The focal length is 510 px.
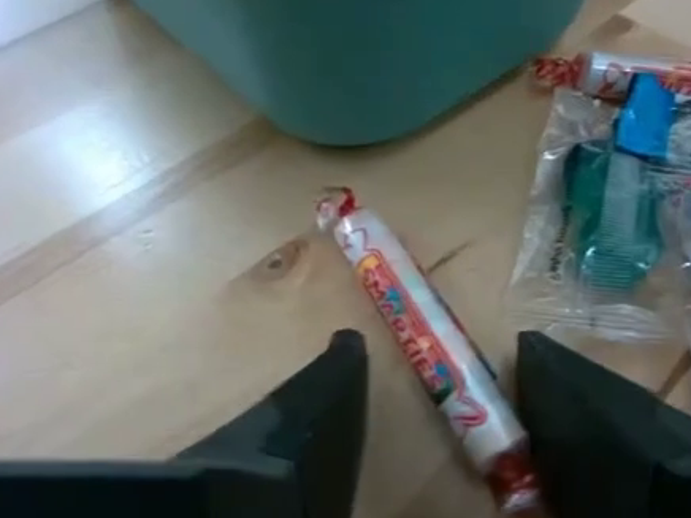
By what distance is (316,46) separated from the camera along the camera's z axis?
11.0cm

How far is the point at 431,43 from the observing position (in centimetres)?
11.7

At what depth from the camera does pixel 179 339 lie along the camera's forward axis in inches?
4.68

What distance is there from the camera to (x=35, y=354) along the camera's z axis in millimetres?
120

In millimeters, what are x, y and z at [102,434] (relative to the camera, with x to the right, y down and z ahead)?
(-49, 36, 108)

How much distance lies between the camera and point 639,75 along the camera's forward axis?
140 mm

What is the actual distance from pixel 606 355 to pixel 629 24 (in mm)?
132

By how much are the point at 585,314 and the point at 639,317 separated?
0.038ft

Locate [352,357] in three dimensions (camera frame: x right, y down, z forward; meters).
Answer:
(0.001, 0.017, 0.091)

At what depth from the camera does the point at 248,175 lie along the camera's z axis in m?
0.146

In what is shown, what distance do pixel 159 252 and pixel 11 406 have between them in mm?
45

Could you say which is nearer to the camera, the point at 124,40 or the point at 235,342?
the point at 235,342

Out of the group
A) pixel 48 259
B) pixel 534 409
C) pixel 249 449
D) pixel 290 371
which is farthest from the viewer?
pixel 48 259

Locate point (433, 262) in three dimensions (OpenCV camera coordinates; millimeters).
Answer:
(22, 1, 124)

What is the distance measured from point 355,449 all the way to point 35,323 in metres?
0.083

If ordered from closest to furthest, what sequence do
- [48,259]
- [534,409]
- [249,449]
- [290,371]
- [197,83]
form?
[249,449], [534,409], [290,371], [48,259], [197,83]

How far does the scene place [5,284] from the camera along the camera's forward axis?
0.132 meters

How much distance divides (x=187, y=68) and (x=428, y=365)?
0.130 meters

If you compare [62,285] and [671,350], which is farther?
[62,285]

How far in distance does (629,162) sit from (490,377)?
0.068 metres

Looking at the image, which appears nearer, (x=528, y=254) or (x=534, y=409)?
(x=534, y=409)

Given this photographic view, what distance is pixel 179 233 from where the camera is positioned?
0.446ft

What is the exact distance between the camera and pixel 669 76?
0.139 m
